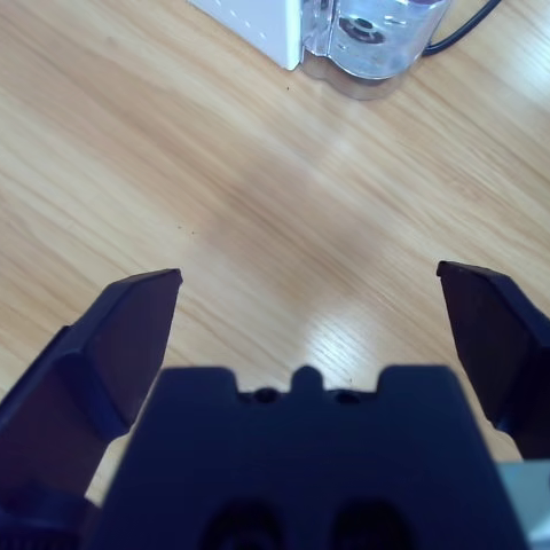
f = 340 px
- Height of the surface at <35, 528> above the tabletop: 0.189 meters
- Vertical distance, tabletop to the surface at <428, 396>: 0.189 meters
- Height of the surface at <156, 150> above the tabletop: 0.000 meters
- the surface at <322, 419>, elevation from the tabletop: 0.191 meters
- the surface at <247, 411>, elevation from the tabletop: 0.190 meters
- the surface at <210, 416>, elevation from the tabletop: 0.190 meters
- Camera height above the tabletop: 0.242 meters
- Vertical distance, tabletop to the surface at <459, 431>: 0.194 meters
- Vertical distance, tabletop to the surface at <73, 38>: 0.000 meters
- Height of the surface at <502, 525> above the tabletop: 0.204 meters
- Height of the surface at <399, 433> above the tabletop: 0.194 meters
